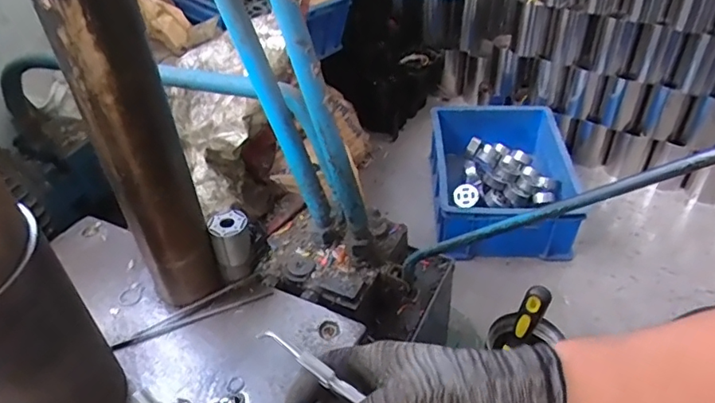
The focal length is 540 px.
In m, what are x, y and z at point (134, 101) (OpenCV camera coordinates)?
(-0.167, -0.075, 0.403)

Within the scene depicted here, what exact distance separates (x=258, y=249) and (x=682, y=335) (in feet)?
1.209

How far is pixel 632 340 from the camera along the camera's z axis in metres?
0.344

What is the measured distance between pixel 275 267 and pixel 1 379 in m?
0.369

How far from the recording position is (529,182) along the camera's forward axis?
1173mm

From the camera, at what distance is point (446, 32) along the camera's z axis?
1644 millimetres

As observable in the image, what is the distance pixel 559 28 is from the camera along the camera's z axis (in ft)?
4.239

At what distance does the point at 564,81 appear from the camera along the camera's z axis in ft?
4.534

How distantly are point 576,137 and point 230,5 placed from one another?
1.148 m

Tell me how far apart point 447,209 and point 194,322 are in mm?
675

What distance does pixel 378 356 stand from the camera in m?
0.351

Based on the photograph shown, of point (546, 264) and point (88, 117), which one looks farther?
point (546, 264)

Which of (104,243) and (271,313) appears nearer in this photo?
(271,313)

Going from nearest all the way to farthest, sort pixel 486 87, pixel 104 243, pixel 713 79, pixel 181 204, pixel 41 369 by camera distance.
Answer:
pixel 41 369, pixel 181 204, pixel 104 243, pixel 713 79, pixel 486 87

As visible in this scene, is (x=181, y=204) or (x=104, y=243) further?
(x=104, y=243)

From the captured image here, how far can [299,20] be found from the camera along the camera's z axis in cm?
50.2

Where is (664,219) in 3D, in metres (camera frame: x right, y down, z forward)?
(0.708, 0.041, 1.243)

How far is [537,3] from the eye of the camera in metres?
1.295

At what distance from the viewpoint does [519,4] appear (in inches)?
52.16

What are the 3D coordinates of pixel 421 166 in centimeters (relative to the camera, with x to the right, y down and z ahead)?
(17.7, -9.8, 148.7)

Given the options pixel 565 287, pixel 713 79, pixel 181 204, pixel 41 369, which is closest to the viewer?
pixel 41 369

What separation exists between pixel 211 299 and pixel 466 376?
0.308 metres

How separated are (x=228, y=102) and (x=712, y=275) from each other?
3.344 feet
